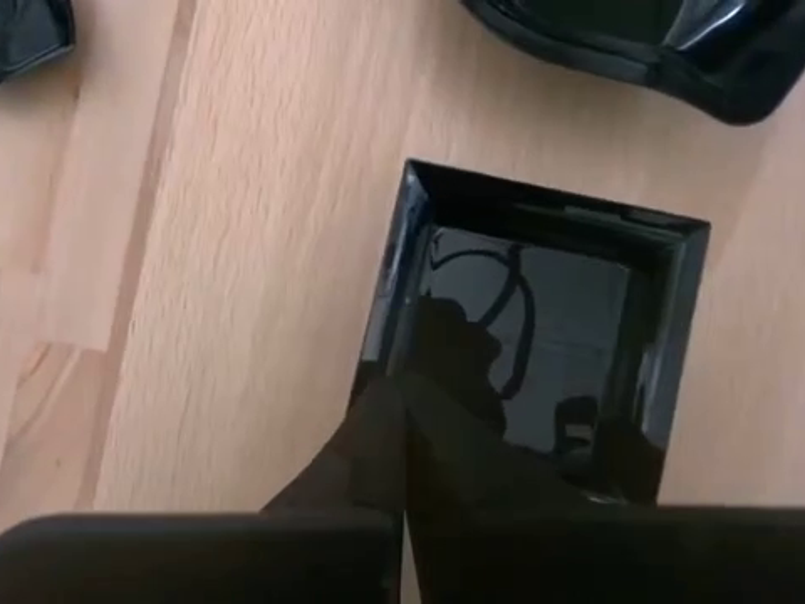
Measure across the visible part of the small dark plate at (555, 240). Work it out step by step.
Physical size: about 6.8 cm
Edges: (376, 301), (681, 366)
Size in the image = sqrt((681 - 376)^2 + (366 - 301)^2) = 312 px
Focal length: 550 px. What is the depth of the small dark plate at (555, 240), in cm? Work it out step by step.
Depth = focal length * physical size / size in the image = 550 * 6.8 / 312 = 12.0 cm
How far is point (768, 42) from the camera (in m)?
0.100
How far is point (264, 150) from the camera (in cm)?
13.0
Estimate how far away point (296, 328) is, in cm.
12.6
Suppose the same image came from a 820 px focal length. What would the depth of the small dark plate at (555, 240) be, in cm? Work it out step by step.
Depth = focal length * physical size / size in the image = 820 * 6.8 / 312 = 17.9 cm
